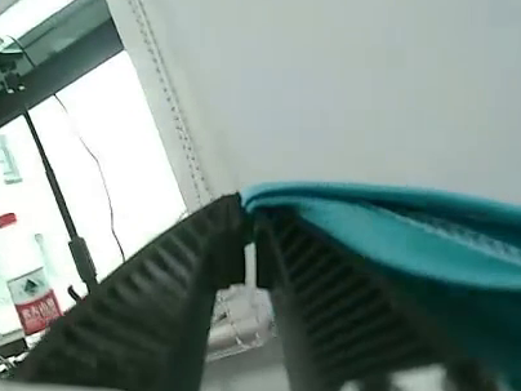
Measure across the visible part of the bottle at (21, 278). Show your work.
Actual size ≈ 5.9 cm
Edge pixels: (8, 283), (44, 270)
Size in pixels = √((44 − 8)² + (283 − 270)²) = 38 px
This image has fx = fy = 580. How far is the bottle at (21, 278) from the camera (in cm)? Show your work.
Depth = focal length × actual size / size in pixels = 580 × 5.9 / 38 = 90.1 cm
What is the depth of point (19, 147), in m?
1.026
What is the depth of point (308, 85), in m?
0.618
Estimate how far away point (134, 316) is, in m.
0.092
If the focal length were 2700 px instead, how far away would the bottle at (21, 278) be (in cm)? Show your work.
Depth = focal length × actual size / size in pixels = 2700 × 5.9 / 38 = 419.2 cm
